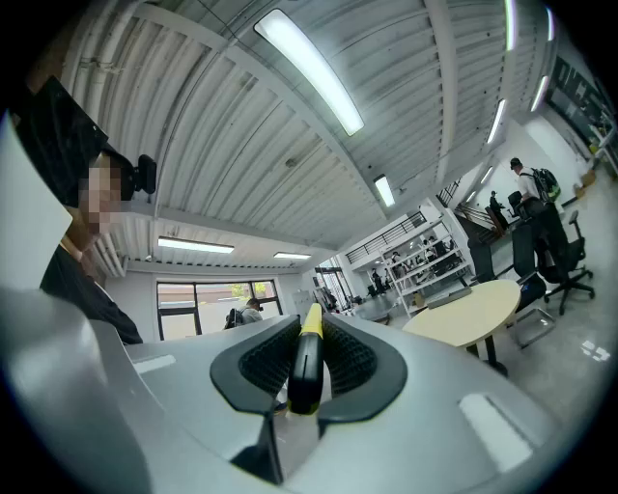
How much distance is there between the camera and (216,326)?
3140 millimetres

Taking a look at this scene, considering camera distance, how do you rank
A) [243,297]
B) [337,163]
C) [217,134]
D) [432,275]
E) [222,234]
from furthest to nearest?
[243,297], [432,275], [222,234], [337,163], [217,134]

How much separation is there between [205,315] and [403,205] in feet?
20.904

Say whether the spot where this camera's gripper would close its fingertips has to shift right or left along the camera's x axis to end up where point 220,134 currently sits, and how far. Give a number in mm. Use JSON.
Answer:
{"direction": "left", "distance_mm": 880}

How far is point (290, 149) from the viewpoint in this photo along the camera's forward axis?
1.555 m

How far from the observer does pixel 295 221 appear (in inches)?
118.21

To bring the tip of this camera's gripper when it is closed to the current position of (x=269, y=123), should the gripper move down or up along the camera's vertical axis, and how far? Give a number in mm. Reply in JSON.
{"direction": "up", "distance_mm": 1295}

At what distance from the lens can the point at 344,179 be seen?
235.1 cm

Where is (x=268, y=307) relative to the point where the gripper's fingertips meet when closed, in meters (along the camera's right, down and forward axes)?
(-1.347, 2.031, 4.437)

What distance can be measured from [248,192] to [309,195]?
100.7 cm

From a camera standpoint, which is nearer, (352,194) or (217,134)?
(217,134)

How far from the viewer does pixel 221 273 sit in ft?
11.783

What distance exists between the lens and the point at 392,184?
290.8 centimetres

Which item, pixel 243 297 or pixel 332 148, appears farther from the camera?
pixel 243 297

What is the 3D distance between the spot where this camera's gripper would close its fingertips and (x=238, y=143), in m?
1.788

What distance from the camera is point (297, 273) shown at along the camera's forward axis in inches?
236.33

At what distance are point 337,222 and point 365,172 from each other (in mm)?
1567

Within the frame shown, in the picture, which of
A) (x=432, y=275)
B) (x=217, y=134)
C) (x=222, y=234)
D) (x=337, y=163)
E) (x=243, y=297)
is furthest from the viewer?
(x=243, y=297)

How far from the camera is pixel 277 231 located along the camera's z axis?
10.128ft

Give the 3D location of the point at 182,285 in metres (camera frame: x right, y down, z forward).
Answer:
(-3.265, 1.033, 2.961)

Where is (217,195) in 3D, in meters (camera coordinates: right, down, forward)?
(-1.257, -0.679, 1.750)

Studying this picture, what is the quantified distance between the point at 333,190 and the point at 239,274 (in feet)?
11.352

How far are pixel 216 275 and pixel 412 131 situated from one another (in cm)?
531.4

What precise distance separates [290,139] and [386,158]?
1732mm

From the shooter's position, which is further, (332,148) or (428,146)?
(428,146)

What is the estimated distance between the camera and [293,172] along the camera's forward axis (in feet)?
6.162

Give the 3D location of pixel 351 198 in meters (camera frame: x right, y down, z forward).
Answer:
(0.892, -0.984, 2.928)
